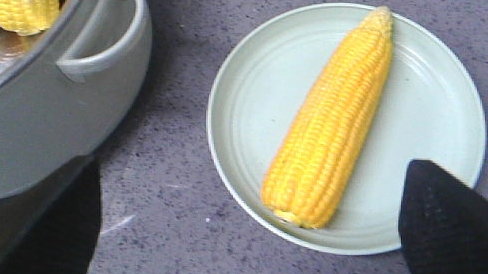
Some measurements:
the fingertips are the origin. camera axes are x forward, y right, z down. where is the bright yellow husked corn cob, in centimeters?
(20.4, 3.6, 3.3)
